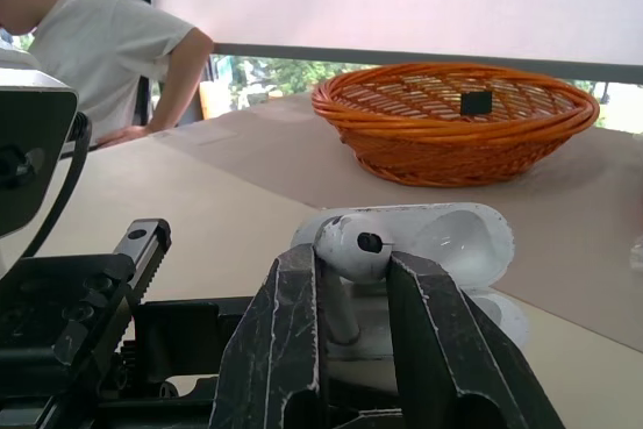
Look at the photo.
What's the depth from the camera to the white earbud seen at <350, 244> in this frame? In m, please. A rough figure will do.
0.10 m
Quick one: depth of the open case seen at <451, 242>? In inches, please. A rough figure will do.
4 in
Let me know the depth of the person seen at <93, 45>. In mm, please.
1083 mm
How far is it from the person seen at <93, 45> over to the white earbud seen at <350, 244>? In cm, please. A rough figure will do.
121 cm
